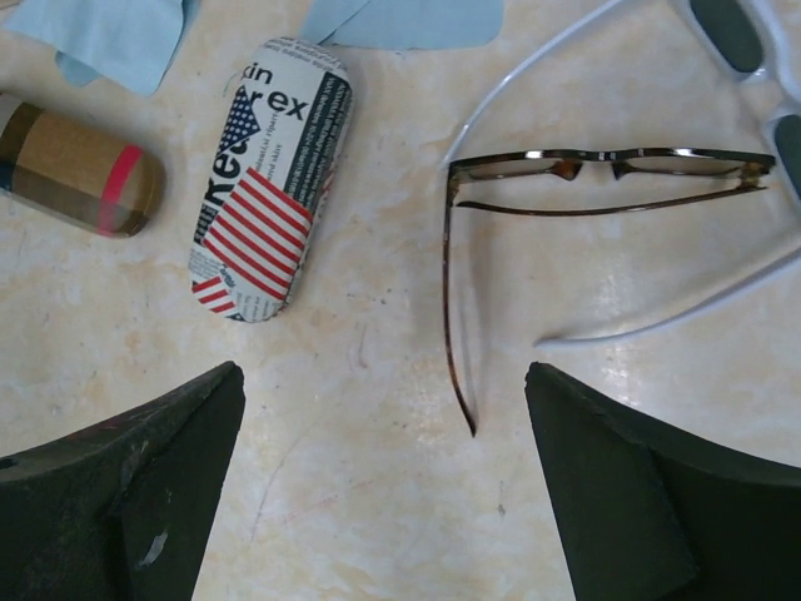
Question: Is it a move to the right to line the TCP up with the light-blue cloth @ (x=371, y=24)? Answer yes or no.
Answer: No.

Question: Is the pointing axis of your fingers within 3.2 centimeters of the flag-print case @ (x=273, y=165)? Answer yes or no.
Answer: No.

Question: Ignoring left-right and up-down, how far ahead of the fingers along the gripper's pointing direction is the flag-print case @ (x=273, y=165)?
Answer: The flag-print case @ (x=273, y=165): 14.5 centimeters.

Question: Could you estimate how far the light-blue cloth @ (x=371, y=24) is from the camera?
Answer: About 28.0 centimeters.

